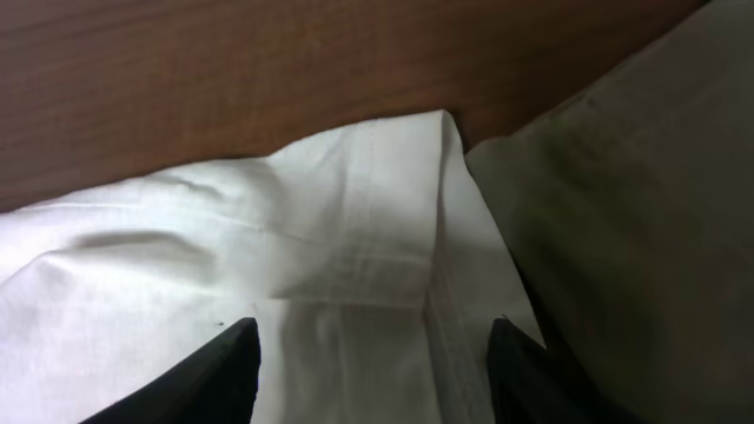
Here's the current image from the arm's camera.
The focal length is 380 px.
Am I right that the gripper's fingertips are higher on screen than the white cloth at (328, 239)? No.
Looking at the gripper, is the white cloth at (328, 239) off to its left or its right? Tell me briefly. Should be left.
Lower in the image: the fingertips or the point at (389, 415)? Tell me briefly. In the image, the point at (389, 415) appears lower than the fingertips.
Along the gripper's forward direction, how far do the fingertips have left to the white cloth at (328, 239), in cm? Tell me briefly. Approx. 3.0 cm.
